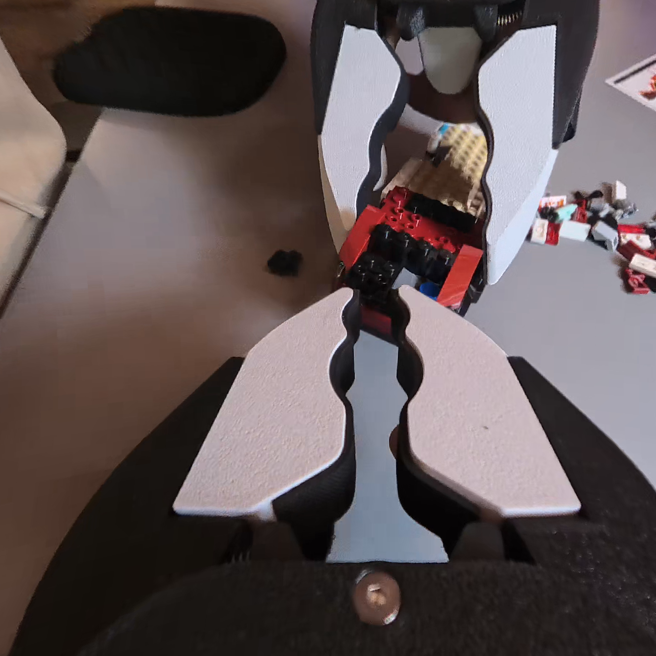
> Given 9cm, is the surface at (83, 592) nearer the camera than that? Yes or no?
Yes.
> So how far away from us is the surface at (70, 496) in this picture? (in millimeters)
The camera is 198mm from the surface at (70, 496).
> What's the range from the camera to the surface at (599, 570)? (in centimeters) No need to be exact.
The depth is 5cm.
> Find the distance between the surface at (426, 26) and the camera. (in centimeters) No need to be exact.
Depth: 15cm.
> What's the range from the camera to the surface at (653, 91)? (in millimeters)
Roughly 275mm from the viewpoint.
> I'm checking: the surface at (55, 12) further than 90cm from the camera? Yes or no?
Yes.
